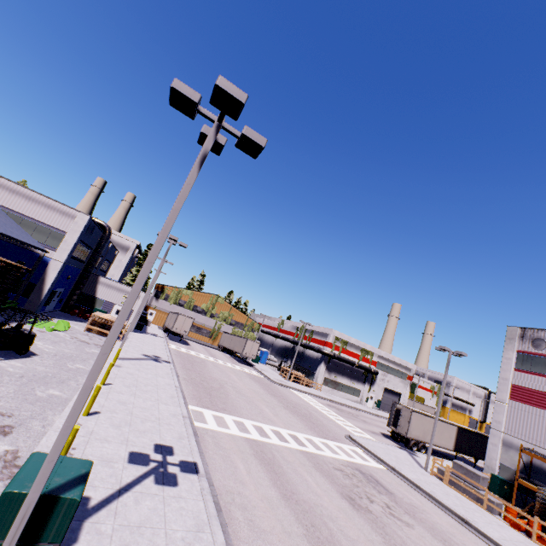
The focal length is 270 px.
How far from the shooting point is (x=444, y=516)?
15.0 m

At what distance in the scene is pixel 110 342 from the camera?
5.46 m

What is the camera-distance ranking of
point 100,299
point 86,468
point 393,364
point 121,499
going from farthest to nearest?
point 393,364 > point 100,299 > point 121,499 > point 86,468

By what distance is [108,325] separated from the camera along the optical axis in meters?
27.2

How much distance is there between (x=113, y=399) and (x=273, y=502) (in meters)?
8.59

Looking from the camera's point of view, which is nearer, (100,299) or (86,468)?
(86,468)

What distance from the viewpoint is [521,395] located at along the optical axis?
81.6ft

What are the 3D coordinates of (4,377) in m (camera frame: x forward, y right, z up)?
(11.61, -11.41, -4.44)

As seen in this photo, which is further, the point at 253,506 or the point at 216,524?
the point at 253,506

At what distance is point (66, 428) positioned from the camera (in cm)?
508

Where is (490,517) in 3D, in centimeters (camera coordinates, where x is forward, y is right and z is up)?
(1686, 1346, -1509)

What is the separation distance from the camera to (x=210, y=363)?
35125mm

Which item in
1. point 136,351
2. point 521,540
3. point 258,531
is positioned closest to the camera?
point 258,531

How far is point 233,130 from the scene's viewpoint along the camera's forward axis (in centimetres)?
685

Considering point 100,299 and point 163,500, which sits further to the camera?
point 100,299

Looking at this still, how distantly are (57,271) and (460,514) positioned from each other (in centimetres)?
3474

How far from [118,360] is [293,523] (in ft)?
52.4

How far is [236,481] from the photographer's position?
10711 millimetres

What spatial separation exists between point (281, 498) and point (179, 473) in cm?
425

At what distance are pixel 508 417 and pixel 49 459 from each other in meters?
34.0

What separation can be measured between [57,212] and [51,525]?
2791 cm

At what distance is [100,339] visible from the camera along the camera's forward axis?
24500 mm

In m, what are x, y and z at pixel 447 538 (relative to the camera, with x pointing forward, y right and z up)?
(12.62, 8.07, -12.29)
